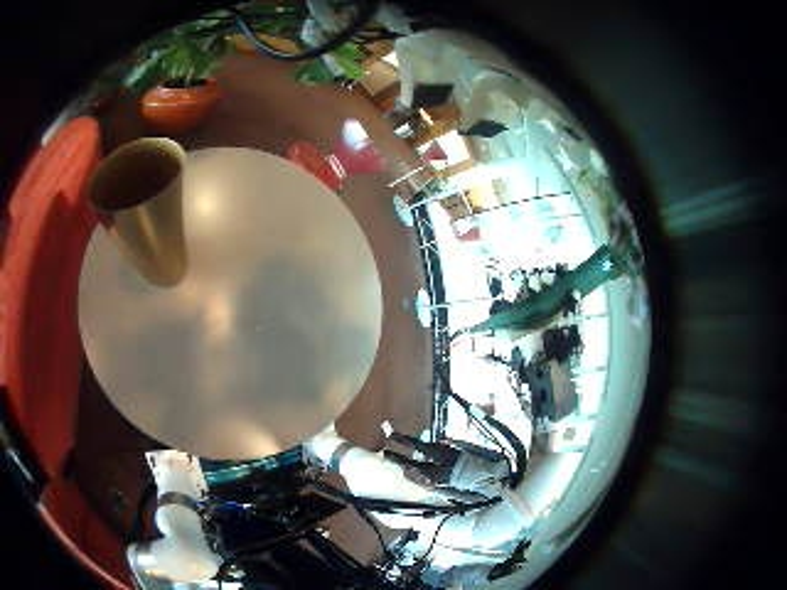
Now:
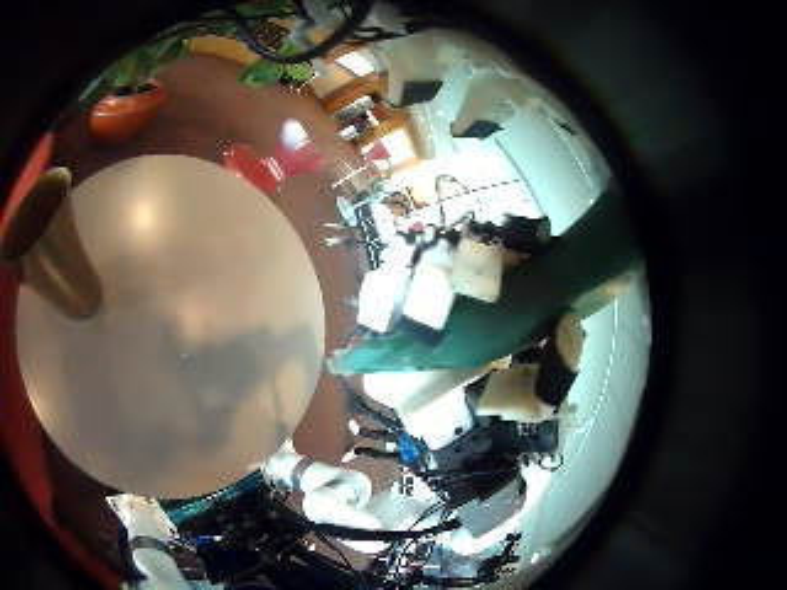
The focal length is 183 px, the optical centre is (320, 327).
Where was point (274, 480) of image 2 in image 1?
[311, 459]
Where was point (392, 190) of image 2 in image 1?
[449, 192]
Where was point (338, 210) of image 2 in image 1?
[394, 209]
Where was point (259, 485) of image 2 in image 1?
[296, 462]
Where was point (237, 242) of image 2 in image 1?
[310, 234]
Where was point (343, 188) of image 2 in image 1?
[399, 187]
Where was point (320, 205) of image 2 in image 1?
[378, 203]
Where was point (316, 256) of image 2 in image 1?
[376, 253]
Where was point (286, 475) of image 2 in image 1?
[326, 455]
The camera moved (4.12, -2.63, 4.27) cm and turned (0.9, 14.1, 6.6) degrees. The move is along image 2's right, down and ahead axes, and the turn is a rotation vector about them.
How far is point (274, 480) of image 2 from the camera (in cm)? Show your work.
In image 1: (311, 459)
Lens distortion: too large to triangulate
Depth by eye ≈ 47.2 cm
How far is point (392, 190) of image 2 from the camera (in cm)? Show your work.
In image 1: (449, 192)
Lens distortion: too large to triangulate
Depth by eye ≈ 296.9 cm
